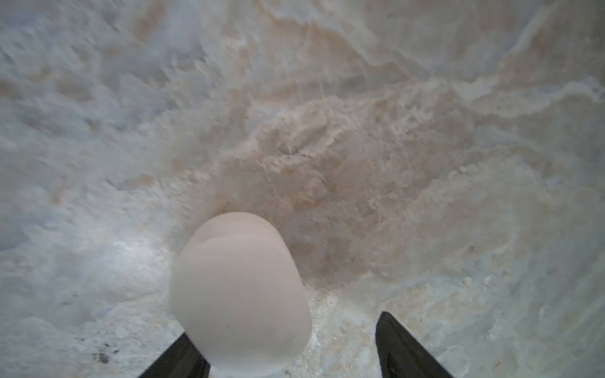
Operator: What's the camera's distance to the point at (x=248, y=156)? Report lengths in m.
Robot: Close to 0.080 meters.
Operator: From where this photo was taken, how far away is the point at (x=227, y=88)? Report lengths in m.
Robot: Roughly 0.072 meters.
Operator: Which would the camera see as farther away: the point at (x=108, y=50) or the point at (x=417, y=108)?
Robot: The point at (x=417, y=108), I'd say.
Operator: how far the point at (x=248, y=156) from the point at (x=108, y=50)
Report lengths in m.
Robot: It's about 0.049 meters.
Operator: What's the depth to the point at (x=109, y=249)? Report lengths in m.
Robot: The camera is 0.080 meters from the point at (x=109, y=249).
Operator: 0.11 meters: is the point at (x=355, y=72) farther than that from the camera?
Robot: No.
